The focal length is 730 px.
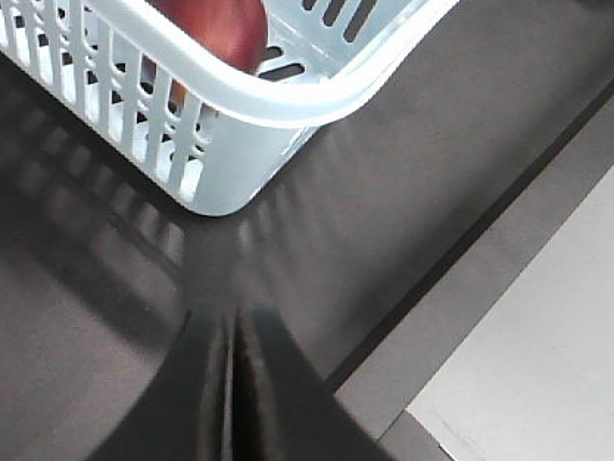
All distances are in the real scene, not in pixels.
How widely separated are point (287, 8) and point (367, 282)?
0.573ft

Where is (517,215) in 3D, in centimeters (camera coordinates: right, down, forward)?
(10.2, -0.8, 37.4)

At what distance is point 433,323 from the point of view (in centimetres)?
33.2

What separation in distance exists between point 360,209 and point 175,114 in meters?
0.128

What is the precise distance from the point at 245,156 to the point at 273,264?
0.085 meters

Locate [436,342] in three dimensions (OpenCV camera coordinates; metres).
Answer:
(0.055, 0.048, 0.331)

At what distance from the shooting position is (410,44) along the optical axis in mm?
286

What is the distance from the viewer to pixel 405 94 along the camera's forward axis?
0.460 metres

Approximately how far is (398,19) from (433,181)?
0.163 m

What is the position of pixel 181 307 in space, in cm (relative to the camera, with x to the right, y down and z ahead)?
(-6.1, 3.8, 35.6)

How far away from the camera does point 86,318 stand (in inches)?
13.30

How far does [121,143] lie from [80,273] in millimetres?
67

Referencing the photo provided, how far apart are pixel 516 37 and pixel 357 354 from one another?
269mm

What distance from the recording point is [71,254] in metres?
0.350

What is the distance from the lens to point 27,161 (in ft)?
1.194

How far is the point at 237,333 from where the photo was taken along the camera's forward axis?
0.111 metres

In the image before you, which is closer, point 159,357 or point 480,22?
point 159,357

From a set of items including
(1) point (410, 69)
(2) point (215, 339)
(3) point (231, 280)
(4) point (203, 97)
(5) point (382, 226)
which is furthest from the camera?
(1) point (410, 69)

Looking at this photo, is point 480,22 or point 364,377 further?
point 480,22

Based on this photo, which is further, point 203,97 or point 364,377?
point 364,377

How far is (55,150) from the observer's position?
37.1 centimetres

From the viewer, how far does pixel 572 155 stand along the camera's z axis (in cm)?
39.8

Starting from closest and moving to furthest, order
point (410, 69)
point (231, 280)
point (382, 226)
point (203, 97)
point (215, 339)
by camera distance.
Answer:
point (215, 339) < point (203, 97) < point (231, 280) < point (382, 226) < point (410, 69)
